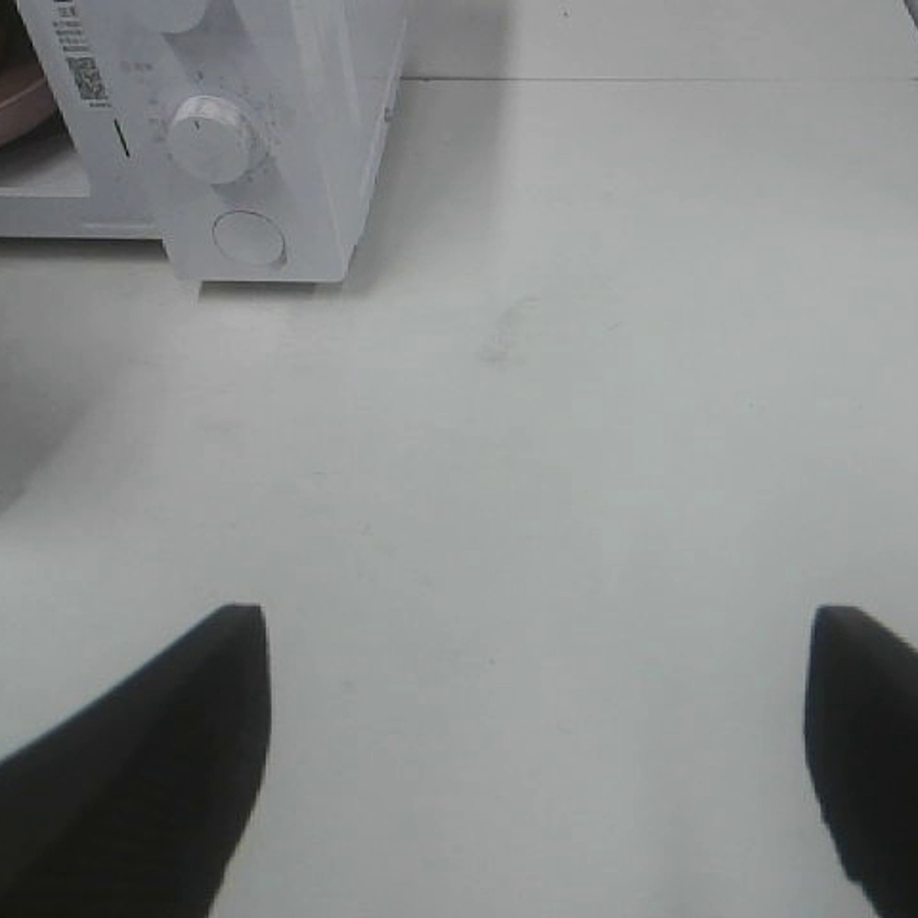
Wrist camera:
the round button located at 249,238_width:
0.036 meters
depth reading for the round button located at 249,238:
0.497 meters
